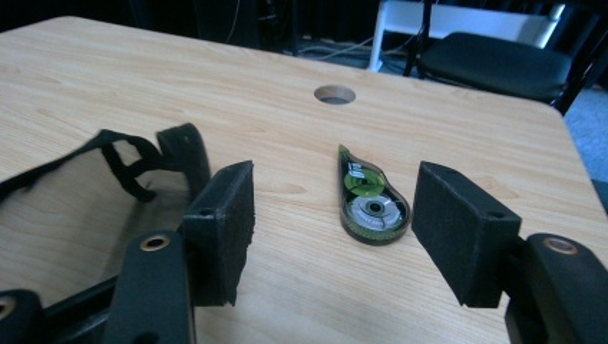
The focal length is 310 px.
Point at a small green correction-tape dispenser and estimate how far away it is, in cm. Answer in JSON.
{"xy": [374, 217], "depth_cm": 21.4}
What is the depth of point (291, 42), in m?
1.714
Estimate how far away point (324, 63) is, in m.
0.440
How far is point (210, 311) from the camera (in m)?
0.177
